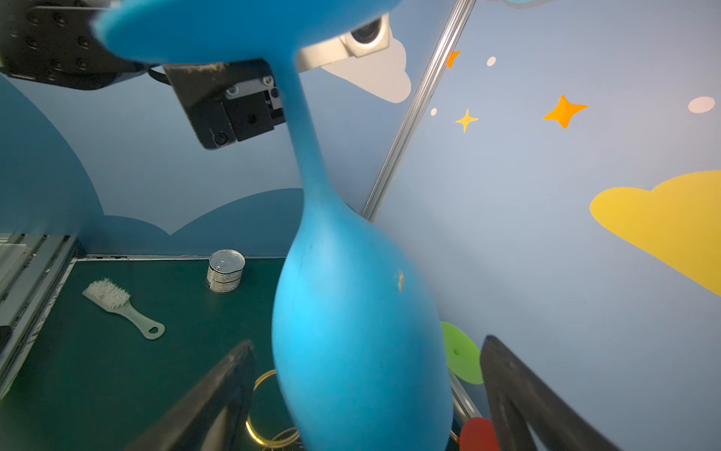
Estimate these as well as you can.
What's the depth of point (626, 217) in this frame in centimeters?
Approximately 38.9 cm.
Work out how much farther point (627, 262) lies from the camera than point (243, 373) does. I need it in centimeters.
It's 29.7 cm deeper.
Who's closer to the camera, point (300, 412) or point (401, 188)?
Point (300, 412), it seems.
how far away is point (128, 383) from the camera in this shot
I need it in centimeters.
Looks like 40.4 cm.
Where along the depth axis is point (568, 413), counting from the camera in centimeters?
6.2 cm or so.
